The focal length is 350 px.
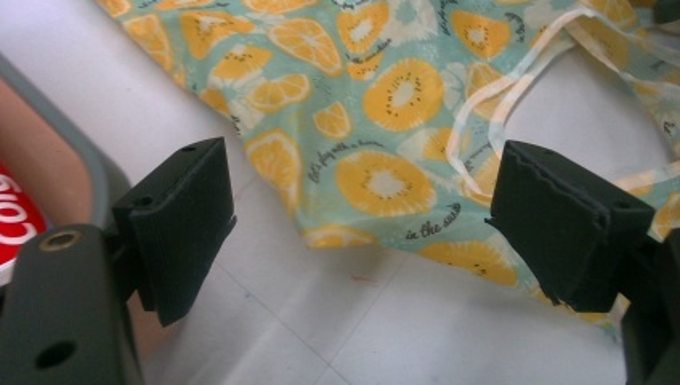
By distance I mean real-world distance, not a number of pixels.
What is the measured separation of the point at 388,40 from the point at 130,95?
170mm

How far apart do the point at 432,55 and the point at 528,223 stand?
161 mm

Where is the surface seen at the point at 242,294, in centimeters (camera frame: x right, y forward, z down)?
(-4.8, 17.1, 5.0)

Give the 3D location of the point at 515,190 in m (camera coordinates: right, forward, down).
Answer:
(0.046, 0.091, -0.001)

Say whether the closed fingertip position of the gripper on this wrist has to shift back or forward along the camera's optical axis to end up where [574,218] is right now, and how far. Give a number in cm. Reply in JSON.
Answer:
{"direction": "back", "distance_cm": 3.5}

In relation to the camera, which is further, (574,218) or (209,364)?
(209,364)

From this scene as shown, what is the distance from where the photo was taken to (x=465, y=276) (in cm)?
17.7

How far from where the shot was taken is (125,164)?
20.1 cm

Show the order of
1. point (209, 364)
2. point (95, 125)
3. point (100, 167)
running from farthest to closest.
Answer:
point (95, 125), point (209, 364), point (100, 167)

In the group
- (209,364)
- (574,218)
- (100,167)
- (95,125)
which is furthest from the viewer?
(95,125)

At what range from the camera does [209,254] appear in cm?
9.1

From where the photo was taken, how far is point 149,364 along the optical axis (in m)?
0.16

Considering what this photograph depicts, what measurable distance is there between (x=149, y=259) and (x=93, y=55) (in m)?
0.24

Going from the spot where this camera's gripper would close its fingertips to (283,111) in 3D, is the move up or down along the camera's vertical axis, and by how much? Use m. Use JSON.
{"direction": "up", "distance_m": 0.039}

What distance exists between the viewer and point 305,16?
0.23 metres

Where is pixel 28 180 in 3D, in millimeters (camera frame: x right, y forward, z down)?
(-140, 155, -6)

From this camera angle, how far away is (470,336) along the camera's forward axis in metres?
0.16

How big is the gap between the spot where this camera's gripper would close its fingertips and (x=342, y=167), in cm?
7.7

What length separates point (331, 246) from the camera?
0.17m

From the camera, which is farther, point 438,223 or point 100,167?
point 438,223

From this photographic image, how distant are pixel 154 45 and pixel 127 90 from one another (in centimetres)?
3.5

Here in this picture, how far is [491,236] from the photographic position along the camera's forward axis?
6.46 inches

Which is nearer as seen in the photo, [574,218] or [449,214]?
[574,218]

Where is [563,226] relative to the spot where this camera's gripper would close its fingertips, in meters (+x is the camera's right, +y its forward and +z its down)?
(0.044, -0.032, 0.012)

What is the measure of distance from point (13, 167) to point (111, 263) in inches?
5.51

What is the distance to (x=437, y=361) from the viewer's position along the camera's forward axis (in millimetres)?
159

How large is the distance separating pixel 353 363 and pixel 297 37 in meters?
0.18
